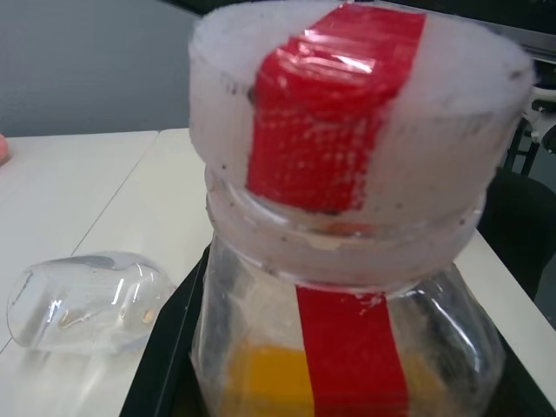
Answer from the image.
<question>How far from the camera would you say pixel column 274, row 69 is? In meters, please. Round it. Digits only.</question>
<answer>0.12</answer>
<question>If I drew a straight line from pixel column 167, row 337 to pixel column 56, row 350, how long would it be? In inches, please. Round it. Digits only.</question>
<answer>9</answer>
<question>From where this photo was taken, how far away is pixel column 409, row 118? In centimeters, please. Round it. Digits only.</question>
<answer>13</answer>
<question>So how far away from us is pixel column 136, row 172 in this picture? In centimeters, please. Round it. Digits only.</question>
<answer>46</answer>
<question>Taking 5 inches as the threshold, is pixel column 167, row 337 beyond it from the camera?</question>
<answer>no</answer>
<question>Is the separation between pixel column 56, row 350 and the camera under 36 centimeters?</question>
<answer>yes</answer>
